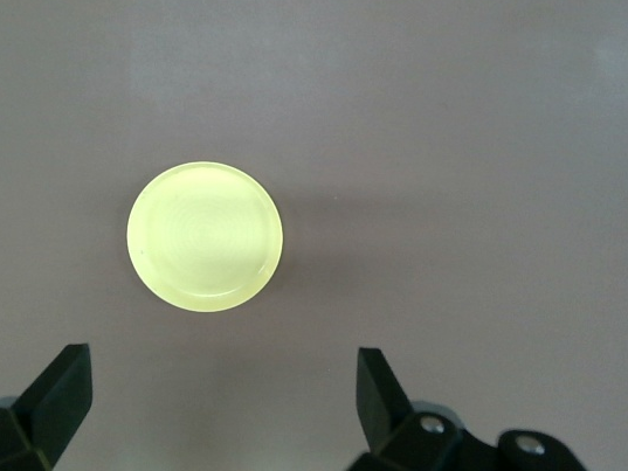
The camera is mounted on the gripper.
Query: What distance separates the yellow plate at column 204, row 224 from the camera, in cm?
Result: 55.1cm
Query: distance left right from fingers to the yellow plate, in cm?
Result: left 5.1cm
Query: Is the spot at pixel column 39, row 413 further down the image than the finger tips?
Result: yes
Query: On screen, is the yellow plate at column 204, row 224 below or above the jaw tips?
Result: above
